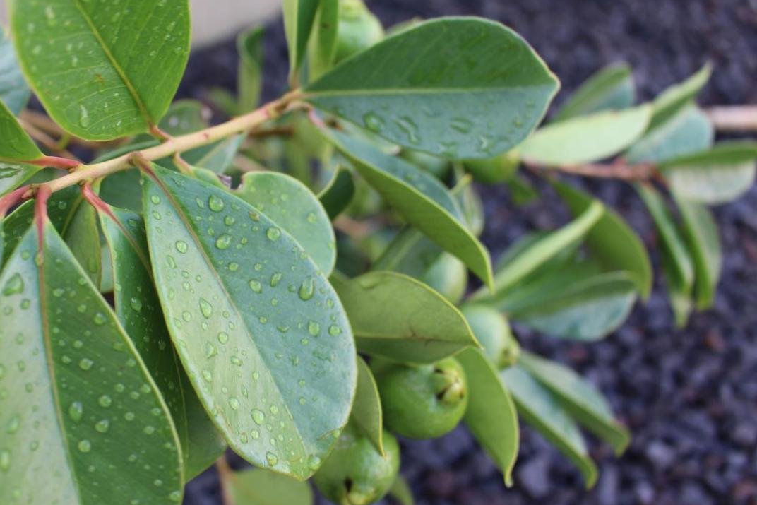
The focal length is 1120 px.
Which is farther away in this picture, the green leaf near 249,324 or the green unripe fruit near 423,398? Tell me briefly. It would be the green unripe fruit.
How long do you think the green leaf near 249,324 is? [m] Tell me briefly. About 0.069 m.
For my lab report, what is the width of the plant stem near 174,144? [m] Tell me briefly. Somewhere near 0.003 m.
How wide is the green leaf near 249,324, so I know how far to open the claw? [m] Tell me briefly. The green leaf near 249,324: about 0.034 m.
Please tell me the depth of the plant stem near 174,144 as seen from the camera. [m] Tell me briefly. The plant stem near 174,144 sits about 0.258 m away.
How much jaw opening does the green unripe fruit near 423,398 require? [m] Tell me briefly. Roughly 0.022 m.
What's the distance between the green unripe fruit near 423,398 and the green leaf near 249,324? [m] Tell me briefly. I get 0.066 m.
